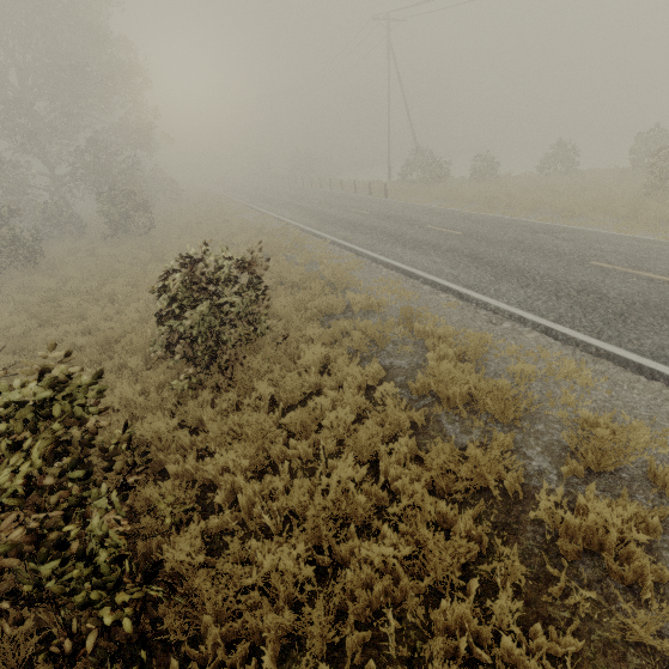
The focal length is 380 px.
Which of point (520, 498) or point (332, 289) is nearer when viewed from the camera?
point (520, 498)

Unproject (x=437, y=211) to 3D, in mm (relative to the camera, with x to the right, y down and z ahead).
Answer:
(5319, -6344, 19351)

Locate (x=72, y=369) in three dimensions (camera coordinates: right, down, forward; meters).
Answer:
(-2.31, 0.30, 3.50)

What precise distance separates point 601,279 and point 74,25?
34.9 m

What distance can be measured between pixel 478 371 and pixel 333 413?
2821 millimetres

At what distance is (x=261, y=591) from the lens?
149 inches

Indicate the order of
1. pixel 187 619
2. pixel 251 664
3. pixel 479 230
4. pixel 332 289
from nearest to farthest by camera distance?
pixel 251 664 → pixel 187 619 → pixel 332 289 → pixel 479 230

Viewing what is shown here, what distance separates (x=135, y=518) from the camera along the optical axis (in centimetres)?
492

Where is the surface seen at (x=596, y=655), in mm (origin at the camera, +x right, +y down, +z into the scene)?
(2239, 2731, 3194)

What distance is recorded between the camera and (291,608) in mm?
3901

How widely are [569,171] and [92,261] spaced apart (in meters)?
30.2

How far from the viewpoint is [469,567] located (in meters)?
3.99

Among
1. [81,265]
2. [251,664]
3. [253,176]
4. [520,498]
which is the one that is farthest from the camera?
[253,176]

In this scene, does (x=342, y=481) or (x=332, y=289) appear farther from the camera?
(x=332, y=289)

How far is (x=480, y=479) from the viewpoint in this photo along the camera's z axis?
4621mm

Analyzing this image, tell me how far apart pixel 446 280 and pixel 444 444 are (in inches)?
258

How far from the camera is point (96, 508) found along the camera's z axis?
3142 millimetres

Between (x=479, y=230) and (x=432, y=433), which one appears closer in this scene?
(x=432, y=433)

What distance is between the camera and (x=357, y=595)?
3.63m

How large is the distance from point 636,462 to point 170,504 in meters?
5.85

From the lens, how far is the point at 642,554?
3673 mm
